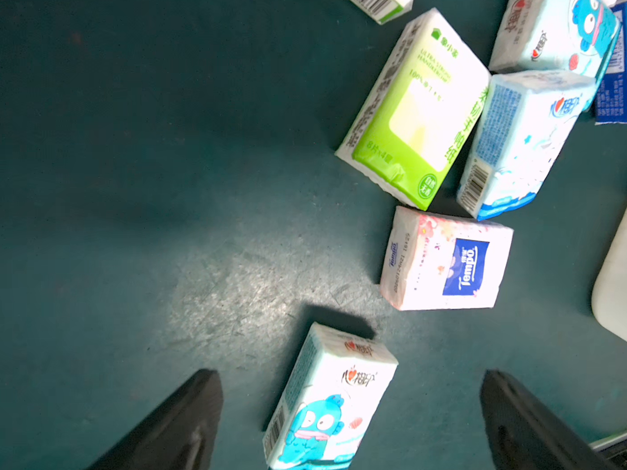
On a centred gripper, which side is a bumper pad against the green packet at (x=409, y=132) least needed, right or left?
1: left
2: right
1
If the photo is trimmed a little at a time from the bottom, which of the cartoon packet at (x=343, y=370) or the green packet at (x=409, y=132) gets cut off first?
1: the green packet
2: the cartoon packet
2
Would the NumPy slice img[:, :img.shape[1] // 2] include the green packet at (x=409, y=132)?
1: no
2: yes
1
